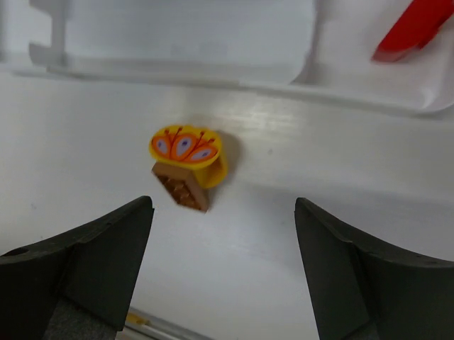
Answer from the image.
Measured left/right from the fingertips, the red lego near (x=418, y=25) sits 4.6 in right.
Along where the gripper points, the separation between its tips and the red lego near (x=418, y=25) is 3.6 in.
